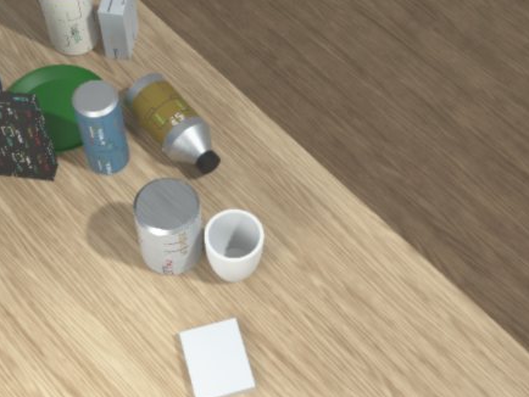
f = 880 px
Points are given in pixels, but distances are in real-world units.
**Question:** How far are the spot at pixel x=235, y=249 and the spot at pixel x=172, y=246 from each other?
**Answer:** 4.1 in

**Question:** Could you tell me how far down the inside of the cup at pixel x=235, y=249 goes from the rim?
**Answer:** 2.9 in

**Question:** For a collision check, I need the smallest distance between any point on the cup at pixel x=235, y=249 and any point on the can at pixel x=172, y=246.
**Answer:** 0.3 in

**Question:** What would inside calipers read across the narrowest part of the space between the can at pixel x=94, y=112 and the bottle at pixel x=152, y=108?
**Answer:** 1.1 in

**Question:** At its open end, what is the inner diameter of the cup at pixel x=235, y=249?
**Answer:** 2.3 in

